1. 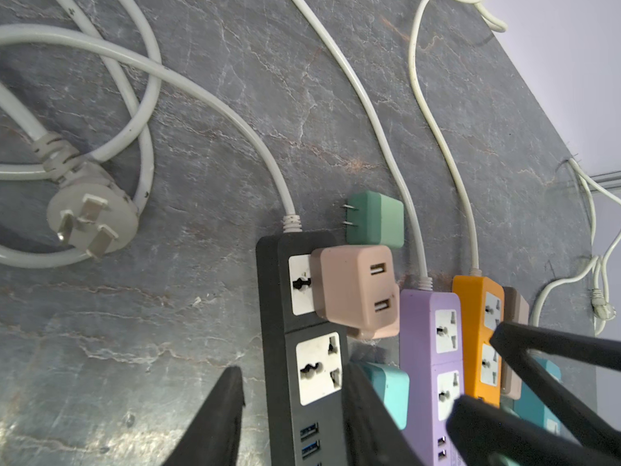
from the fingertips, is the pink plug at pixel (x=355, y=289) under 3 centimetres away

no

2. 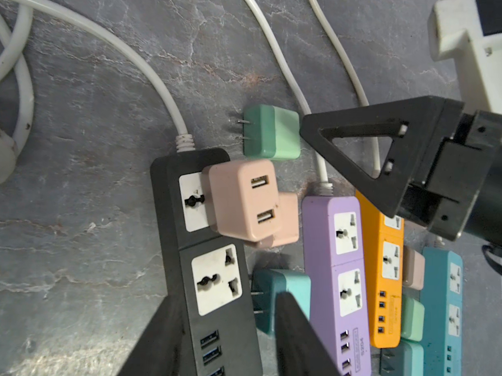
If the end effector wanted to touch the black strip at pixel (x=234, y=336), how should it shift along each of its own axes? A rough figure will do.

1 centimetre right; 10 centimetres down; 5 centimetres forward

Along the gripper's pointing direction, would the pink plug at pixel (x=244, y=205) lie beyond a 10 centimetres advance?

no

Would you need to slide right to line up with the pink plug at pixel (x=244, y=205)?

yes

